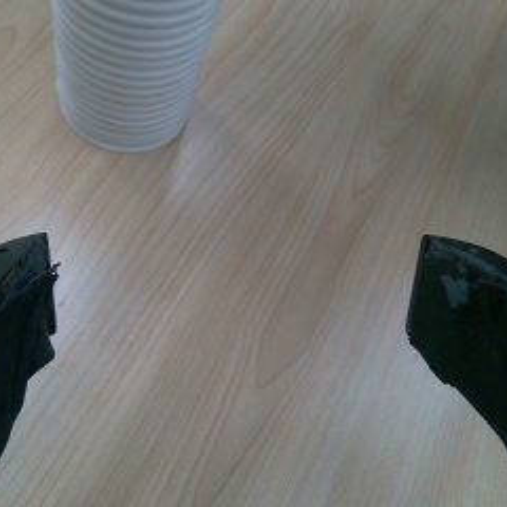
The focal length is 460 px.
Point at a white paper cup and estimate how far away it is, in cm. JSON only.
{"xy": [132, 43], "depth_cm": 18.3}
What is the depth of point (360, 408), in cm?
21.1
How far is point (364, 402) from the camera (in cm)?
21.3
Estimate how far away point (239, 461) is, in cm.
19.1
